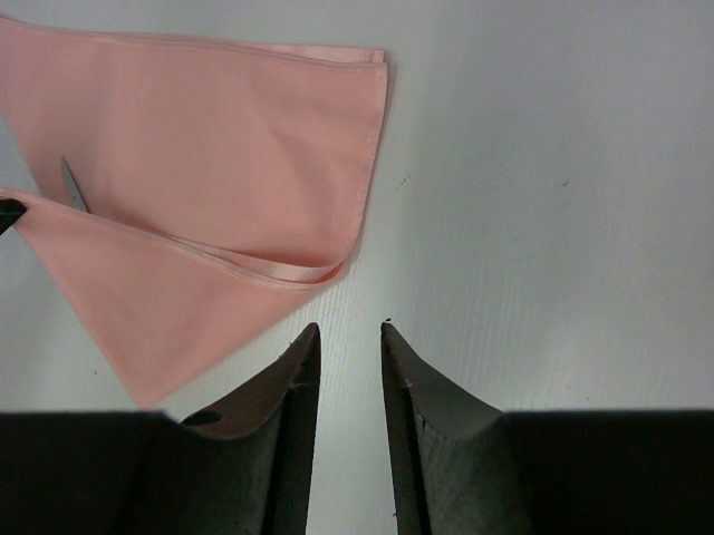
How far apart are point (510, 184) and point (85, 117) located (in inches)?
15.13

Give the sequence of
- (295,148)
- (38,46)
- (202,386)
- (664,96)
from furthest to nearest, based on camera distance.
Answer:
(38,46), (202,386), (295,148), (664,96)

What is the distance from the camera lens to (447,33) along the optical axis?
29.8cm

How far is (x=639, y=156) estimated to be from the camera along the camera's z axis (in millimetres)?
264

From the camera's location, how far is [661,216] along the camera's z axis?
0.26 metres

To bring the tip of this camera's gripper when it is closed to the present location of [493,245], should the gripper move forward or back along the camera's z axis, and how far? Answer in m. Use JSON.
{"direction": "forward", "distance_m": 0.144}

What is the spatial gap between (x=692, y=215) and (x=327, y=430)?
0.934 feet

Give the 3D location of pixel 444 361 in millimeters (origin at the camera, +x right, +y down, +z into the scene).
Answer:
(63, 66, 307)

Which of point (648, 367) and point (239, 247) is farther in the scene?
point (239, 247)

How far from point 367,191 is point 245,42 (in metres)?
0.16

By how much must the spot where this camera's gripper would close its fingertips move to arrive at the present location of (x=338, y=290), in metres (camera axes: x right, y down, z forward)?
(-0.010, -0.004, 0.181)

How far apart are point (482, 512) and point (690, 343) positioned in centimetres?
28.9

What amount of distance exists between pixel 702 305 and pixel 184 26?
433 mm

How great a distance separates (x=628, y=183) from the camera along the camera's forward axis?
10.49 inches

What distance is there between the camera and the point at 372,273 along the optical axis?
321 mm

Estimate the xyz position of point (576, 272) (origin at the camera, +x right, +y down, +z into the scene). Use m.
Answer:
(0.142, 0.003, 0.278)

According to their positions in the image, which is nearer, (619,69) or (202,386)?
(619,69)

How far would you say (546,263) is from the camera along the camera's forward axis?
28.3 centimetres

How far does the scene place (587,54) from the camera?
27.1cm

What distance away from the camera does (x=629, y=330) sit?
10.63 inches

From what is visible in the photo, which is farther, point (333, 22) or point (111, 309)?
point (111, 309)

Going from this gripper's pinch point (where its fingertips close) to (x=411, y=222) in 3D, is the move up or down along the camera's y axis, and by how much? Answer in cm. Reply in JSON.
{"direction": "up", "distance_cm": 5.4}

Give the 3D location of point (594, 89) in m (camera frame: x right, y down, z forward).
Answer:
(0.150, -0.112, 0.270)

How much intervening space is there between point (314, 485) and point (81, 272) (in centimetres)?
29.2

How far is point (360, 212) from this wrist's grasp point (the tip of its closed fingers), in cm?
18.4

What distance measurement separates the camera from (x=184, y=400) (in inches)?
15.01

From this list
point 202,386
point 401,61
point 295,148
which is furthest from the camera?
point 202,386
